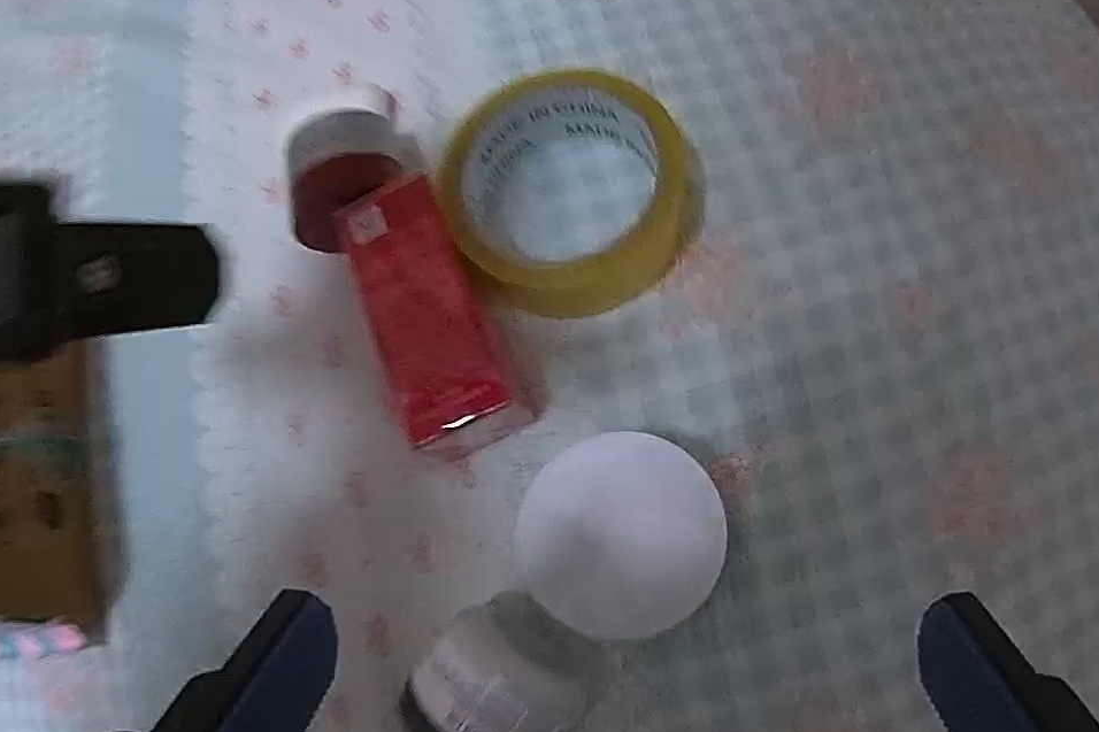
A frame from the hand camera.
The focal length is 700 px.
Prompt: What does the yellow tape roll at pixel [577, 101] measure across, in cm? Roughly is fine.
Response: 9 centimeters

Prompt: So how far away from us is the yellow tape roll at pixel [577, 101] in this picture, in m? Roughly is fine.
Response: 0.26 meters

